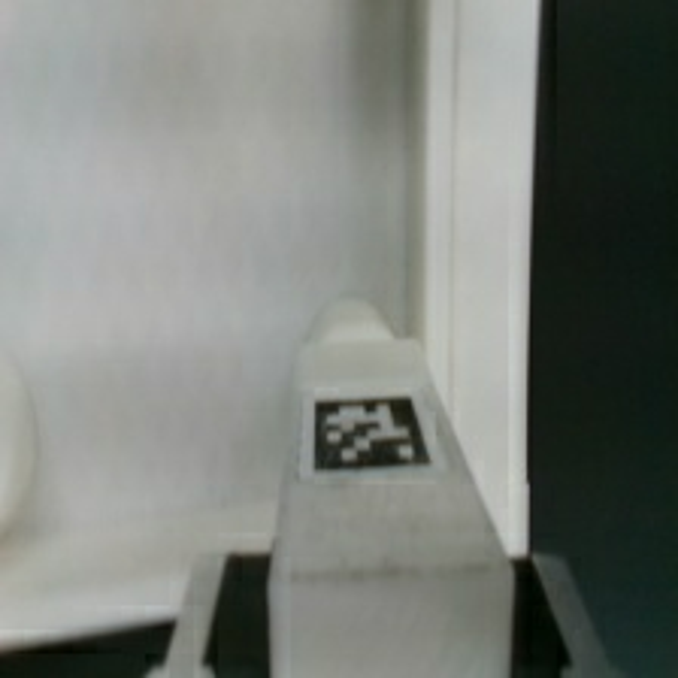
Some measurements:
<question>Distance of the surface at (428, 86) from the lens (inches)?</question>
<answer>Somewhere near 4.8 in.</answer>
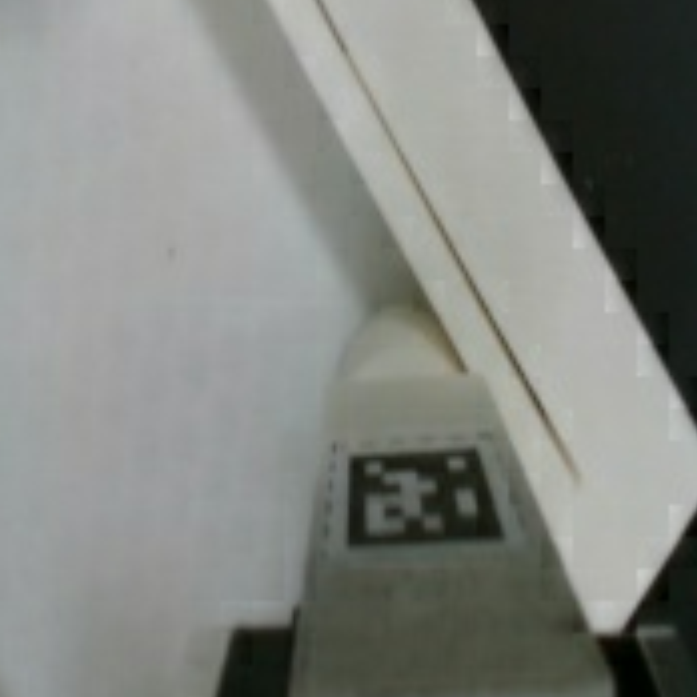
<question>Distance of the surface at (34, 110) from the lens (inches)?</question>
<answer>Somewhere near 6.0 in.</answer>
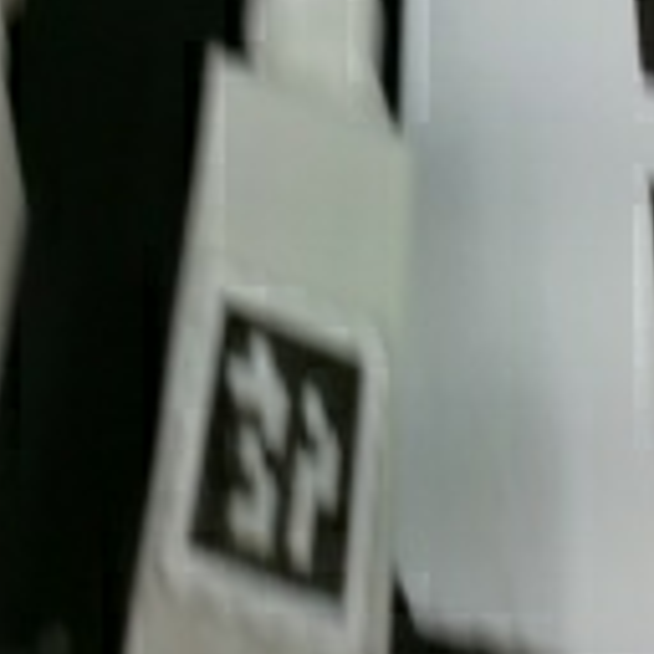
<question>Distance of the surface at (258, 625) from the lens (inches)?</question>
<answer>Somewhere near 3.8 in.</answer>
